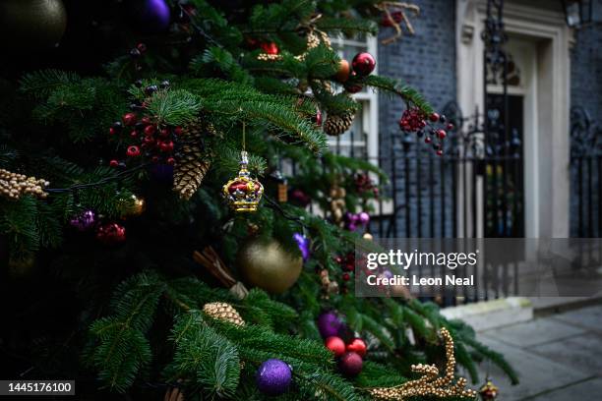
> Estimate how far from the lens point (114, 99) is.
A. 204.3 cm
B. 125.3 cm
B
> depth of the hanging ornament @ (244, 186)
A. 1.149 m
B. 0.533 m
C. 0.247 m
A
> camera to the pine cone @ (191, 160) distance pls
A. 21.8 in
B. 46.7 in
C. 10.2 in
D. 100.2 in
B
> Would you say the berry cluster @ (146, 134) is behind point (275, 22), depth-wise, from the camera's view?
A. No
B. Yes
A
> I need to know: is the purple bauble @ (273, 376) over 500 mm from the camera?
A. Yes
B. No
A
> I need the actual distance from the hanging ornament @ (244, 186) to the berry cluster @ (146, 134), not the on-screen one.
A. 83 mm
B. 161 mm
B
